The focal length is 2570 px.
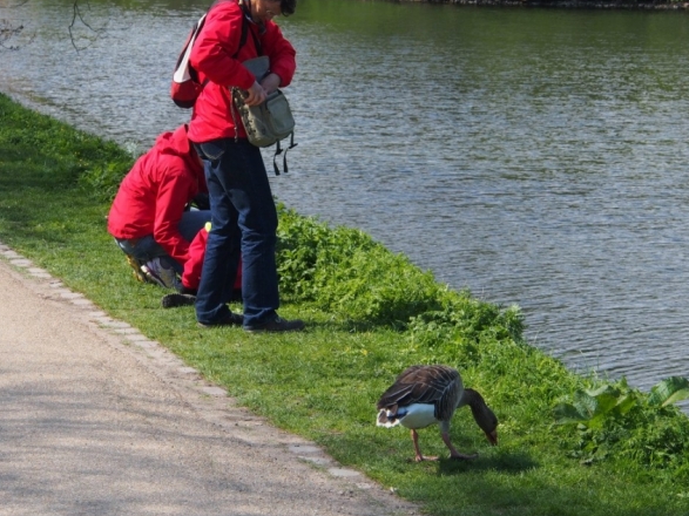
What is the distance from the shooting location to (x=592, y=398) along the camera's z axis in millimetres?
12803

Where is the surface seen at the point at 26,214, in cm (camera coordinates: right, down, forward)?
(-260, -36, 2093)

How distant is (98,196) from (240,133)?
895cm

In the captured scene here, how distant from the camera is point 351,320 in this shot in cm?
1630

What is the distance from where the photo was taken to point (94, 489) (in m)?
9.92

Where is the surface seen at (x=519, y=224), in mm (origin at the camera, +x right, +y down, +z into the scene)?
(2125, -406, 31223)

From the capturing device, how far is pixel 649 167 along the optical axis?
127 ft

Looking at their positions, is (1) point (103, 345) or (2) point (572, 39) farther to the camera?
(2) point (572, 39)

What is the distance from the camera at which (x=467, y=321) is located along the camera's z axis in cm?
1686

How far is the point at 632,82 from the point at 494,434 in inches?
1752

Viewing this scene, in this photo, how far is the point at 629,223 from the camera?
31604 millimetres

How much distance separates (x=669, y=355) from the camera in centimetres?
2200

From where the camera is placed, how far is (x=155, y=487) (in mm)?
10061

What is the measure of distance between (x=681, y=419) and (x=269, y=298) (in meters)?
2.64

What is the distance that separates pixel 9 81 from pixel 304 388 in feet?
138

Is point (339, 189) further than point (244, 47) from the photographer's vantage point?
Yes

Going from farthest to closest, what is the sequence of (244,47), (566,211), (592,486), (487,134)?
(487,134)
(566,211)
(244,47)
(592,486)

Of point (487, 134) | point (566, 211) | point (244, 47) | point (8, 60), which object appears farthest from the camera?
point (8, 60)

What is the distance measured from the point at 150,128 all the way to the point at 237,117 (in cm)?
3010

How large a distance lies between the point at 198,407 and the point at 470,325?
15.7 ft

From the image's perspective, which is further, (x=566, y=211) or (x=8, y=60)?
(x=8, y=60)

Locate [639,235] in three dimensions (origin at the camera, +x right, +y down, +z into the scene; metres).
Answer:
(3.48, -0.27, 30.42)

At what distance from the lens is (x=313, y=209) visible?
107ft
